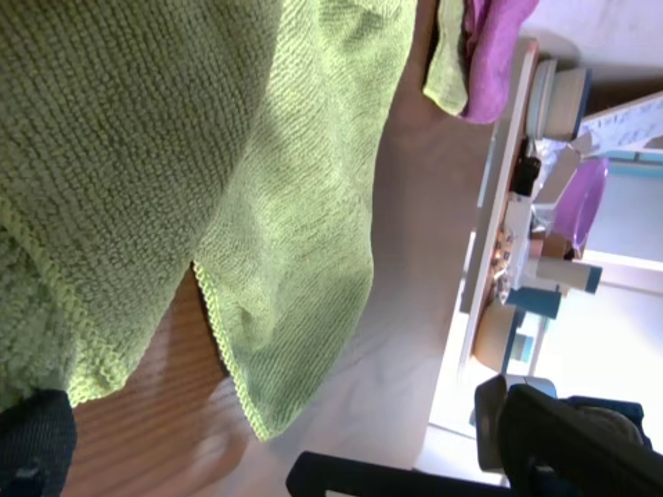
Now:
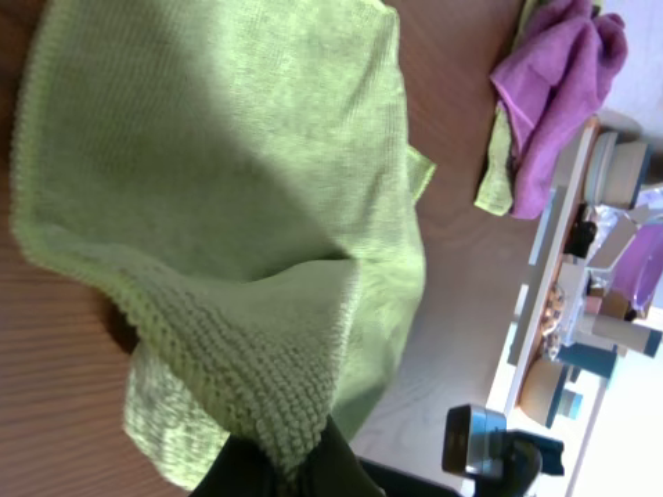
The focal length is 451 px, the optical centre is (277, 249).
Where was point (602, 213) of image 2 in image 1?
[542, 151]
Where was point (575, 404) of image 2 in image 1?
[526, 347]
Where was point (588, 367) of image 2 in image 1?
[535, 309]
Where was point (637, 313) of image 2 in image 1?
[575, 253]
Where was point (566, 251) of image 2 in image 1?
[512, 189]
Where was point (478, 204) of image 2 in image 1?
[428, 92]
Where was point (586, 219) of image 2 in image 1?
[528, 154]
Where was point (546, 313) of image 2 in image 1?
[495, 255]
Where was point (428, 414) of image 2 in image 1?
[383, 372]
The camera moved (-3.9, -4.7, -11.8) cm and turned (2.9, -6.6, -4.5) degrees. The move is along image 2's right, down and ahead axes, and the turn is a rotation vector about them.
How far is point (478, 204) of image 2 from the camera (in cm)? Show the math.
Same point in image 1: (428, 92)
Lens distortion: small
Corrected for the turn = (428, 92) rotated by (-2.9, 6.6, 4.5) degrees = (497, 125)
Shift in y = 125 - 204 = -79 px
Pixels from centre = 125 - 249 = -124 px
Depth = (focal length * move down - pixels from centre * move ahead) / shift = (451 * (-4.7) - (-124) * (-11.8)) / (-79) = (-2119.7 - 1463.2) / (-79) = -3582.9 / (-79) = 45.4 cm
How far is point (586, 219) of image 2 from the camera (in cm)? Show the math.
Same point in image 1: (528, 154)
Lens distortion: small
Corrected for the turn = (528, 154) rotated by (-2.9, 6.6, 4.5) degrees = (605, 195)
Shift in y = 195 - 219 = -24 px
Pixels from centre = 195 - 249 = -54 px
Depth = (focal length * move down - pixels from centre * move ahead) / shift = (451 * (-4.7) - (-54) * (-11.8)) / (-24) = (-2119.7 - 637.2) / (-24) = -2756.9 / (-24) = 114.9 cm
